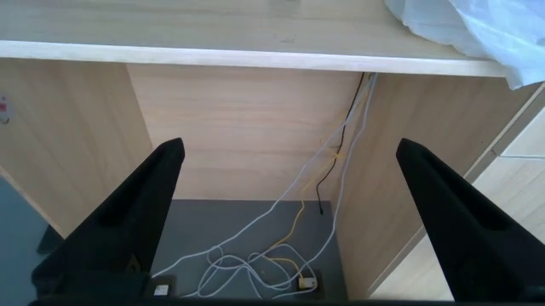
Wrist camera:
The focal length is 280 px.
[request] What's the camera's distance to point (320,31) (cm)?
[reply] Roughly 33.4 centimetres
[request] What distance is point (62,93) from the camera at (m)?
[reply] Roughly 0.556 metres
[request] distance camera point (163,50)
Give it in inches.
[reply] Roughly 11.0 inches
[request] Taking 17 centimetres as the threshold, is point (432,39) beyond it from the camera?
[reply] Yes
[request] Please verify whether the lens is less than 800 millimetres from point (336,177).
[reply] No
